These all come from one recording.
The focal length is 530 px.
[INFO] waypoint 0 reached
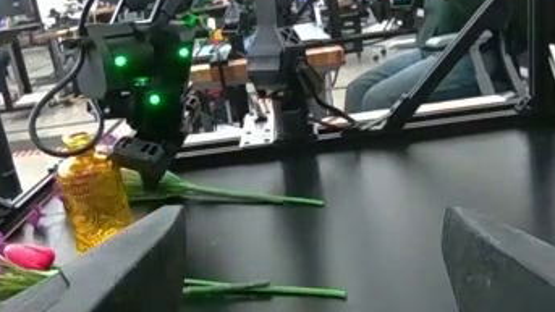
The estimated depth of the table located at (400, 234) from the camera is 50.3 cm.
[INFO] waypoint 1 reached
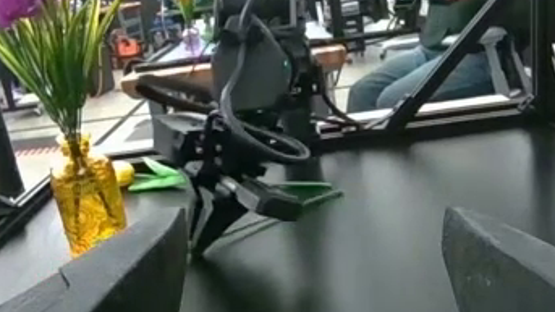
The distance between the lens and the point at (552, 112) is 73.5 cm.
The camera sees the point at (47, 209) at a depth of 69.7 cm.
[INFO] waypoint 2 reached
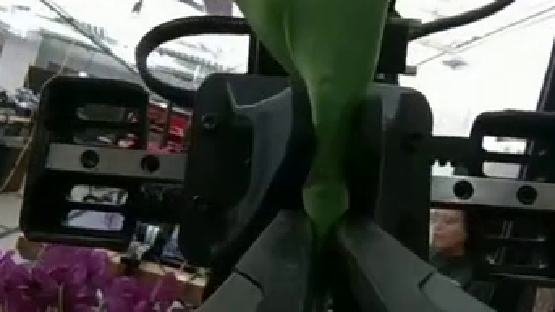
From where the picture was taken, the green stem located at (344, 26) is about 9.1 cm away.
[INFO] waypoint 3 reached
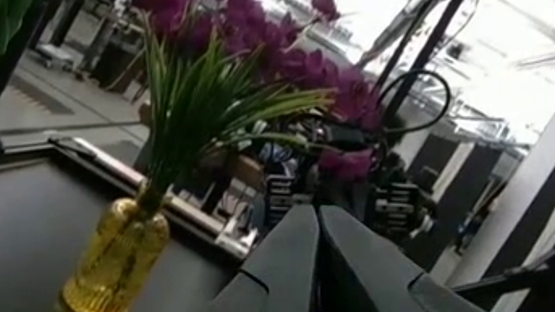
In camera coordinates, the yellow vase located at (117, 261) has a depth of 44.8 cm.
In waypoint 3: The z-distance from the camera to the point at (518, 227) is 430.3 cm.
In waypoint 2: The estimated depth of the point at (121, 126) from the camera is 18.3 cm.
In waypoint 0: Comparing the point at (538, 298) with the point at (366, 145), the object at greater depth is the point at (366, 145).
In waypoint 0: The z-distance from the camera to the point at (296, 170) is 69.9 cm.
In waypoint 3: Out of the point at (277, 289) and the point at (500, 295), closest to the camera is the point at (277, 289).
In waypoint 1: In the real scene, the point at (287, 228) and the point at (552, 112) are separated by 44.4 cm, point to point.
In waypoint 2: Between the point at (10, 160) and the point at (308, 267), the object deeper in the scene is the point at (10, 160).
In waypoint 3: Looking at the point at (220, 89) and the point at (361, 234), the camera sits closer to the point at (361, 234).
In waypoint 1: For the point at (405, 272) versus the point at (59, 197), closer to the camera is the point at (405, 272).
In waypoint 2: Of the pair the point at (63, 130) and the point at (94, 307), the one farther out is the point at (94, 307).
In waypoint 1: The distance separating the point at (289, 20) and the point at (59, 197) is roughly 28.0 cm.
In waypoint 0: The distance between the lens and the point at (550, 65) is 71.9 cm.
